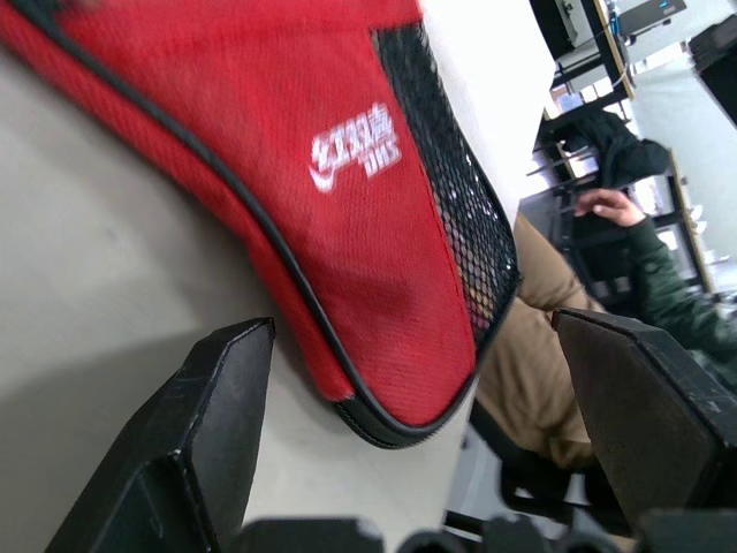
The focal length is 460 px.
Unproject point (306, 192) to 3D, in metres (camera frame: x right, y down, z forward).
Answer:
(-0.015, -0.021, 0.107)

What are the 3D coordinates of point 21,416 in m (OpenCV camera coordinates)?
(-0.060, 0.023, 0.077)

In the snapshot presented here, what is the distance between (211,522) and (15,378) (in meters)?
0.04

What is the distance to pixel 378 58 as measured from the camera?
0.15 m

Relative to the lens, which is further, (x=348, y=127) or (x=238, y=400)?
(x=348, y=127)

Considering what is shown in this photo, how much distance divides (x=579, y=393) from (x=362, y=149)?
0.09 metres

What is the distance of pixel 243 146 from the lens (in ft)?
0.32

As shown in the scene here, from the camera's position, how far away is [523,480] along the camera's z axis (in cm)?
81.0

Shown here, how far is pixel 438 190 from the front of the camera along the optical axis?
7.03 inches

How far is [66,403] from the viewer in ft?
0.27

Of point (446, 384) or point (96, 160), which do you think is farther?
point (446, 384)

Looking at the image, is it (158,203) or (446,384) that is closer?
(158,203)

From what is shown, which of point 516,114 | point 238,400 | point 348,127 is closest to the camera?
point 238,400

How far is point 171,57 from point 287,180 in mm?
33

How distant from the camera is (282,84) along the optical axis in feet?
0.36

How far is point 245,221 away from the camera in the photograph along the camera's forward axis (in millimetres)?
98

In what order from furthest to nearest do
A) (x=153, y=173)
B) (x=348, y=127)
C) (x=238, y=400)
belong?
(x=348, y=127) > (x=153, y=173) > (x=238, y=400)

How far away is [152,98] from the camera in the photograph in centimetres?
8.6

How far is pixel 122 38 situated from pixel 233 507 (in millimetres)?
84

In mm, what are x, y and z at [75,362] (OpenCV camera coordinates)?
(-56, 15, 85)

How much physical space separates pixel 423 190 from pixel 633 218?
3.076ft

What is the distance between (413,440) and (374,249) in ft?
0.19

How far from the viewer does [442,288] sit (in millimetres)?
157
